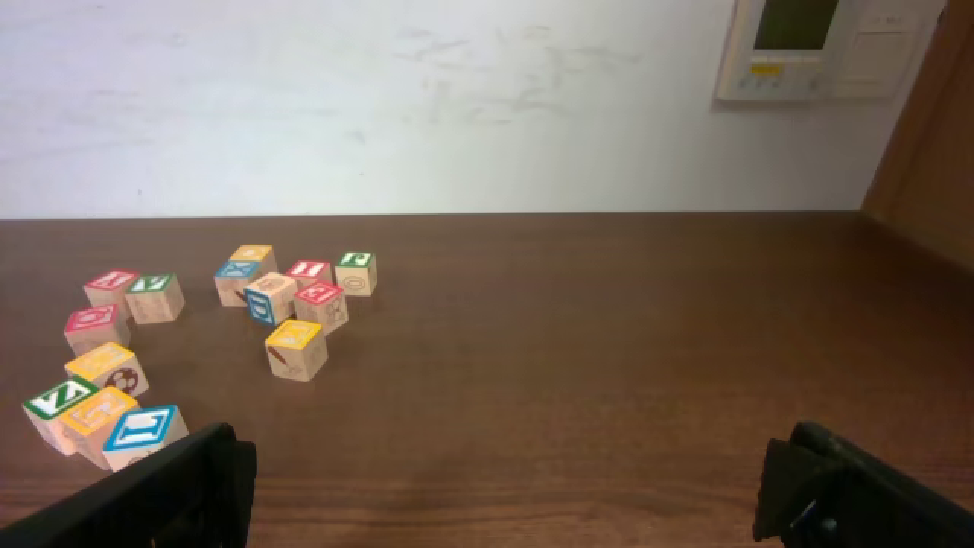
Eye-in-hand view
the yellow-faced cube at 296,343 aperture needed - 4.1 cm
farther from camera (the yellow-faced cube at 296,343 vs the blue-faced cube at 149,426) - the yellow-faced cube
